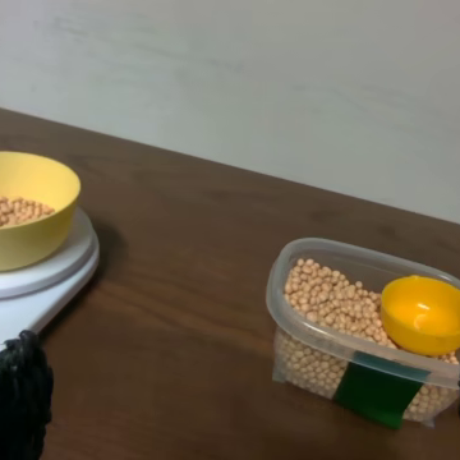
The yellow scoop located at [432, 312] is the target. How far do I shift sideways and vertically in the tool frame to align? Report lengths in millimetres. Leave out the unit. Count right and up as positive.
138, -116
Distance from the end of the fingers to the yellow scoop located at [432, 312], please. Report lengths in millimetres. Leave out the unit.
259
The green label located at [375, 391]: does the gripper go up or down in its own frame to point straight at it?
down
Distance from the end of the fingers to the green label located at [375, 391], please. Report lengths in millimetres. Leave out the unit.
206
